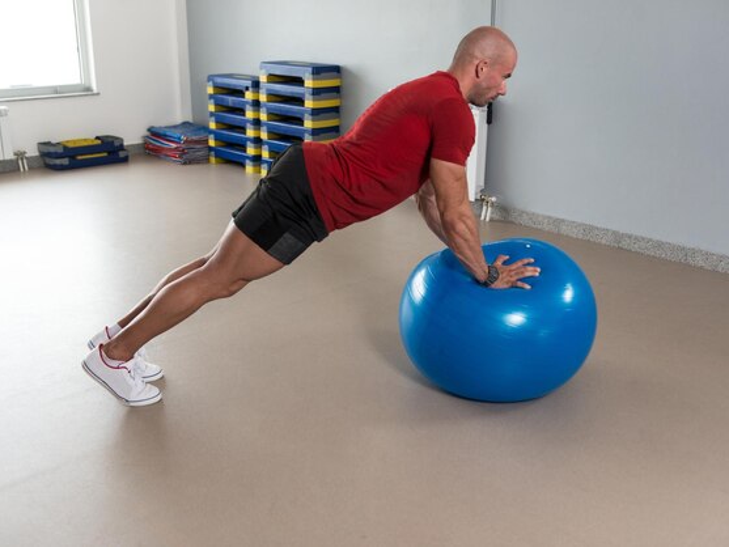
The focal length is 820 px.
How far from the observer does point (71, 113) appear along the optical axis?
6721 mm

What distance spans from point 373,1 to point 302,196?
3430 mm

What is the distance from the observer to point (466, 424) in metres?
2.65

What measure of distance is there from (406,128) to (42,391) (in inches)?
61.3

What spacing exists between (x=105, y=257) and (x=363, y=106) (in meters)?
2.30

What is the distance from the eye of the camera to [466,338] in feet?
8.40

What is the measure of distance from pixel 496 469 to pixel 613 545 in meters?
0.43

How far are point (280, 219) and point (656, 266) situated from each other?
246 cm

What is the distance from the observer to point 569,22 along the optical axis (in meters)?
4.43

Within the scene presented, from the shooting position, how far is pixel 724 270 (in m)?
4.10

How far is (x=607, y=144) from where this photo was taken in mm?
4419

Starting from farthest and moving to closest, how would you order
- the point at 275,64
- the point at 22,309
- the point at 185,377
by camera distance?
the point at 275,64, the point at 22,309, the point at 185,377

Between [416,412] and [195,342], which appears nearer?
[416,412]

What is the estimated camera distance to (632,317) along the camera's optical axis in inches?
140

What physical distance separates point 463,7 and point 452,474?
3.39 meters

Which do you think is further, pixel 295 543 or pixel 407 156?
pixel 407 156

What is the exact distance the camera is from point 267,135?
626cm

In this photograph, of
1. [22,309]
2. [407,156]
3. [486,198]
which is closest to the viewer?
[407,156]

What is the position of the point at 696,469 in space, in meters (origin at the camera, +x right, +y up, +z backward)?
(0.97, -0.57, -2.41)

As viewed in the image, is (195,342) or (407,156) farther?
(195,342)

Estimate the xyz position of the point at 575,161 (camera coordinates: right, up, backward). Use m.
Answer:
(1.18, 0.62, -4.59)

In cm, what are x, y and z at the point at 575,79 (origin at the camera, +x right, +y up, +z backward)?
(115, 106, -448)

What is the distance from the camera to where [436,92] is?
238 centimetres
